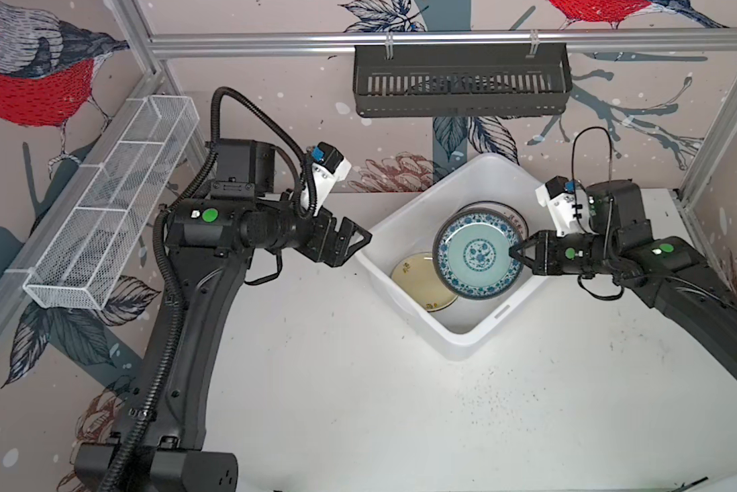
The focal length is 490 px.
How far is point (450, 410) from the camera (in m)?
0.889
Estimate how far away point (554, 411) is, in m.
0.891
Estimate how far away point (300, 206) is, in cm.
63.8
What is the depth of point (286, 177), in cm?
123.8
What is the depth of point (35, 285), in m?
0.649
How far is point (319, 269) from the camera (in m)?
1.099
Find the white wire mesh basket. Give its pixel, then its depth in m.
(88, 257), 0.725 m
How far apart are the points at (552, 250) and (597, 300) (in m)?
0.094
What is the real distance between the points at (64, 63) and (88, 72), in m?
0.054
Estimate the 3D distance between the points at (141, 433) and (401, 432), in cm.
52.9
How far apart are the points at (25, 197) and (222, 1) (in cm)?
47.7
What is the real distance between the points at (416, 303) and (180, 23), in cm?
70.1
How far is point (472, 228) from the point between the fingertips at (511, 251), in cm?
7.5
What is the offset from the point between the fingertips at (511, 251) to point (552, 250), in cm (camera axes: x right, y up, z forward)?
4.5, 0.4, -9.4
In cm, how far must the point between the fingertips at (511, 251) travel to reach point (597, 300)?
16.4
